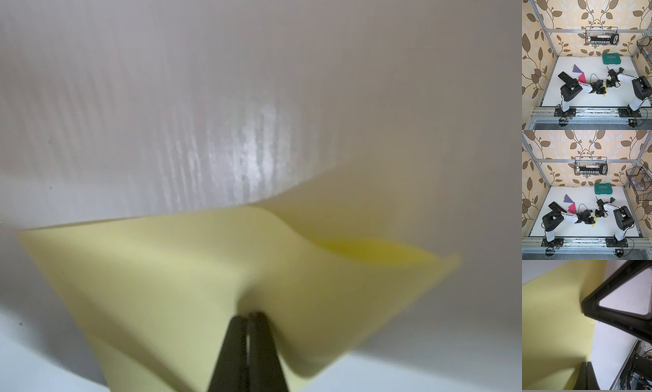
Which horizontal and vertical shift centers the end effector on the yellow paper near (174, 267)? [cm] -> left: 2.0 cm and up: 1.7 cm
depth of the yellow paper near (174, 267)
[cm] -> approx. 9.5 cm
